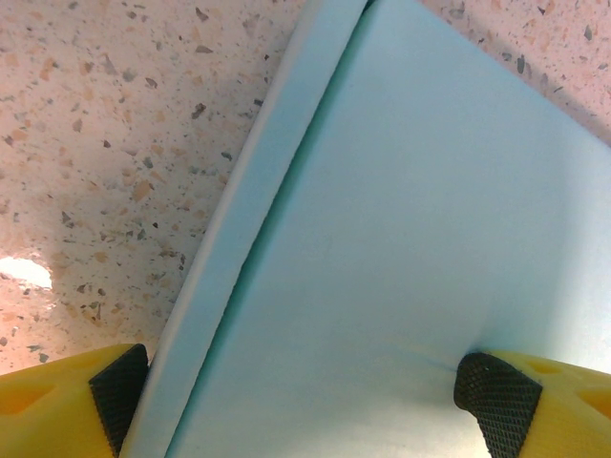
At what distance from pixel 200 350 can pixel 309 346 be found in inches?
0.98

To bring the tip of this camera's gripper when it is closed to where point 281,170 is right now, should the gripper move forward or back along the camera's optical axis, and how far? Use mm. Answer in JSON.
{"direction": "back", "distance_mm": 22}

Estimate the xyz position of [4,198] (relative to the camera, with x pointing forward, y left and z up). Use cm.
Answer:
(8.5, 7.0, 0.7)

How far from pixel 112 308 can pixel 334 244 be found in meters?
0.062

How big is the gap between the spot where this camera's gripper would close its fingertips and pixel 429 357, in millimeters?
30

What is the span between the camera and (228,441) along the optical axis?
80 mm

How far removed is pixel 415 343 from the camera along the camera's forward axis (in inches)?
3.65

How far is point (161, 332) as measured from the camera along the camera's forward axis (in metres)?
0.103

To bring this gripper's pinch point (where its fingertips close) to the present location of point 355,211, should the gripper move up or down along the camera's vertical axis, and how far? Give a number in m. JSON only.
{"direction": "up", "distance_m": 0.038}

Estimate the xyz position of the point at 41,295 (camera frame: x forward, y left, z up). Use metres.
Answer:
(0.092, 0.066, -0.017)

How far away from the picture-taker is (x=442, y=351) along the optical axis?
0.095 meters

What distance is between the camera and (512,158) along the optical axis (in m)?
0.094

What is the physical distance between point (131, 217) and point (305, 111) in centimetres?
5.3

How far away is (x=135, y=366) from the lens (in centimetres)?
8.7

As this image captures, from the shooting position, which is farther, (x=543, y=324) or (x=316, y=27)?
(x=543, y=324)

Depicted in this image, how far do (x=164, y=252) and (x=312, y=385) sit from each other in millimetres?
50

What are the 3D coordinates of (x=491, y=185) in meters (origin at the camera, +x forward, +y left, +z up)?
(0.093, -0.047, 0.011)

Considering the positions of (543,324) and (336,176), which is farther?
(543,324)

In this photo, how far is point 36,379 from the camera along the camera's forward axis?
71 mm

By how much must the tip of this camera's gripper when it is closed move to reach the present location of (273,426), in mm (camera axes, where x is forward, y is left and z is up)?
(-9, 8, -11)

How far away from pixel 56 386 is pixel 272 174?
56 mm

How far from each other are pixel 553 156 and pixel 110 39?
0.113 metres

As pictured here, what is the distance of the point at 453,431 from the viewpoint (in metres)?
0.101

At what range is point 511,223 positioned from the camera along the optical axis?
0.096m

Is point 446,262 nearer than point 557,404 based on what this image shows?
No
